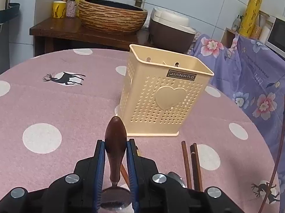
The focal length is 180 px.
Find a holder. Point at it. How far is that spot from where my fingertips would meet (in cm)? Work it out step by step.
Where the fingertips would meet: pixel (115, 146), depth ~ 13.1 cm
Holder: pixel (162, 96), depth ~ 28.5 cm
Forward = object depth - fingertip depth = 28.5 - 13.1 = 15.4 cm
Right of the fingertips ~ 7.6 cm
Down from the fingertips ~ -3.9 cm
Straight-line distance = sqrt(forward**2 + right**2 + down**2) = sqrt(15.4**2 + 7.6**2 + (-3.9)**2) = 17.6 cm
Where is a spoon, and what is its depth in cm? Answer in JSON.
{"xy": [115, 137], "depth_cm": 11.6}
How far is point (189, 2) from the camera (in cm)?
107.9
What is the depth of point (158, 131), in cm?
34.4
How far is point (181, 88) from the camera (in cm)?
27.9
